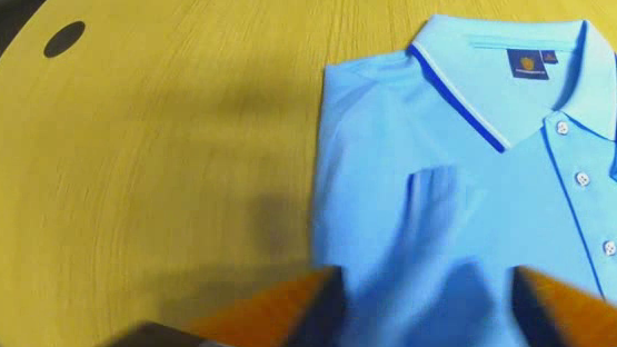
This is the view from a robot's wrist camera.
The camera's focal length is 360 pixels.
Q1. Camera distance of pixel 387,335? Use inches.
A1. roughly 5.6 in

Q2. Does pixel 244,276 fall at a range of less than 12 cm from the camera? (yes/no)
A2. no

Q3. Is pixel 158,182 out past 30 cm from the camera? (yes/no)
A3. no

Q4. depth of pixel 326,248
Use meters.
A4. roughly 0.170 m

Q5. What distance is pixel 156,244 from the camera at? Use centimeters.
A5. roughly 19.0 cm

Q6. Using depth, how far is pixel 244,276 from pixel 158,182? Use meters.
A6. roughly 0.082 m

